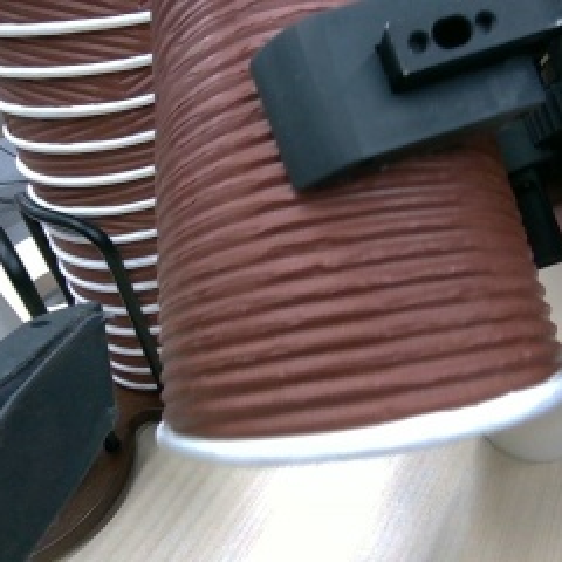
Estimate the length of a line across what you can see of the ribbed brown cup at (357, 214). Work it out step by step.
Actual size ≈ 6.4 cm
Opposite edges: (157, 220), (516, 211)
Apparent size = √((516 - 157)² + (220 - 211)²) = 359 px
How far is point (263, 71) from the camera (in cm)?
6.8
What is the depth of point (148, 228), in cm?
22.4
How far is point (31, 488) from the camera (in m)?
0.076
